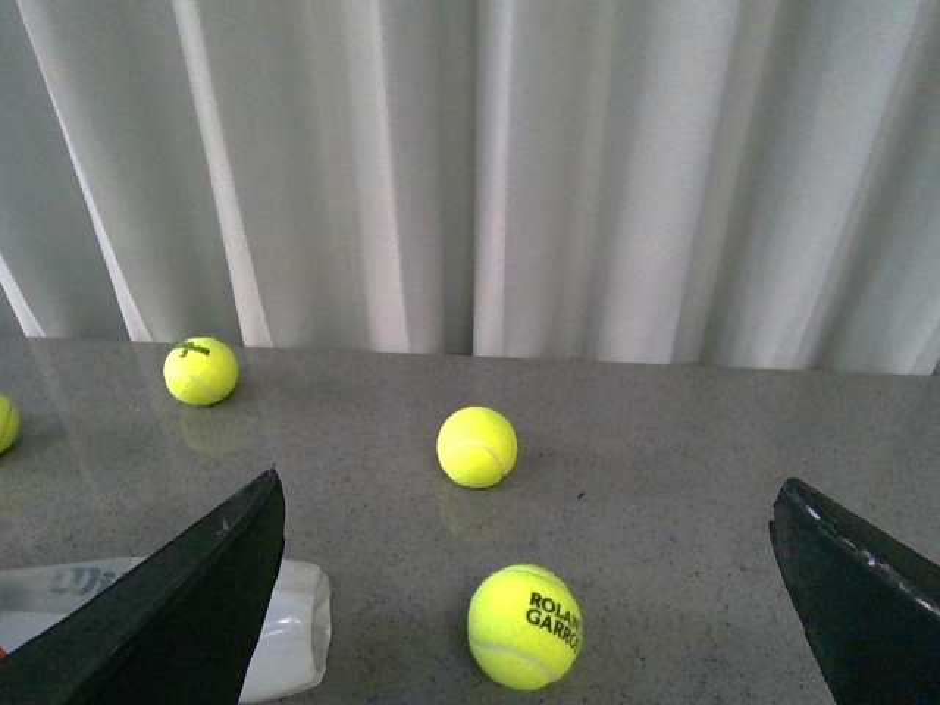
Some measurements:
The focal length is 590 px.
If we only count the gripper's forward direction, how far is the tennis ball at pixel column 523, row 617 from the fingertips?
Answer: 5.2 in
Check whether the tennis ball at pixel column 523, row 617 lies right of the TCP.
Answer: yes
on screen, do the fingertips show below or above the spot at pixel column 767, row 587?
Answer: above
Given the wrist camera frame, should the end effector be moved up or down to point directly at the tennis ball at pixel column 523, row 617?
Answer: down
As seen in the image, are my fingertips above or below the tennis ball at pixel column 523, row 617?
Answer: above
